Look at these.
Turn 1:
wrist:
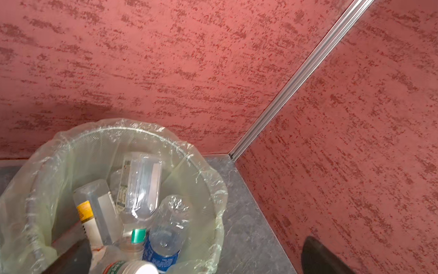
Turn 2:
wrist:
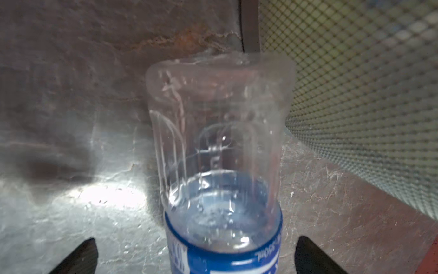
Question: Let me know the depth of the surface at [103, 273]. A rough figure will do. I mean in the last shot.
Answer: 0.14 m

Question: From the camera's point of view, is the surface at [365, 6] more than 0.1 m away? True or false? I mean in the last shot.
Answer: False

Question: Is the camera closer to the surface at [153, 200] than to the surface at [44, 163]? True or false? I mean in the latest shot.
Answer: False

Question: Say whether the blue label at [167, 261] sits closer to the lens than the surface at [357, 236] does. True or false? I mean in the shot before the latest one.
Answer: True

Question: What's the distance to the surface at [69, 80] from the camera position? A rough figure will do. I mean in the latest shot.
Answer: 0.09 m

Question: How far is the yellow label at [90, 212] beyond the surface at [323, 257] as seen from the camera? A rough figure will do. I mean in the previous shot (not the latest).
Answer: 0.25 m

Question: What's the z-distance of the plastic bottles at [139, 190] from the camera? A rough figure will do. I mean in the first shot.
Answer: 0.35 m

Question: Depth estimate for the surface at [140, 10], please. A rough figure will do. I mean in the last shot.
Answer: 0.10 m

